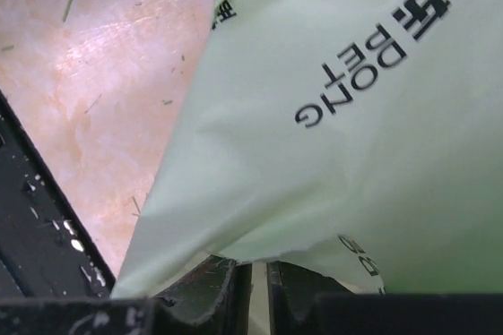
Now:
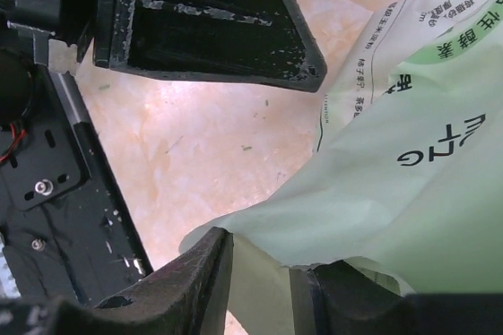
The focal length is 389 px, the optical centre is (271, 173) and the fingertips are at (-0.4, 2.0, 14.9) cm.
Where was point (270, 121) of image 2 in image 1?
[188, 75]
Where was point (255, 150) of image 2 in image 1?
[176, 104]
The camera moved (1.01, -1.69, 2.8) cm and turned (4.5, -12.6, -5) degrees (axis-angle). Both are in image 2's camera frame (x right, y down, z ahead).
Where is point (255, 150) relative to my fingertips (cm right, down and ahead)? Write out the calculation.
Same point in image 1: (176, 104)
Lens distortion: small, but there's too little parallax to triangulate reliably
Estimated depth ≈ 29.7 cm
Right of the camera = (x − centre x) × depth ÷ focal length = (255 − 271) × 29.7 ÷ 389 = -1.2 cm
Down from the camera = (y − centre y) × depth ÷ focal length = (150 − 173) × 29.7 ÷ 389 = -1.8 cm
Offset = (right, down, depth) − fingertips = (-1.2, -1.8, 29.7) − (-0.4, 2.0, 14.9) = (-0.8, -3.8, 14.8) cm
Between the fingers? no
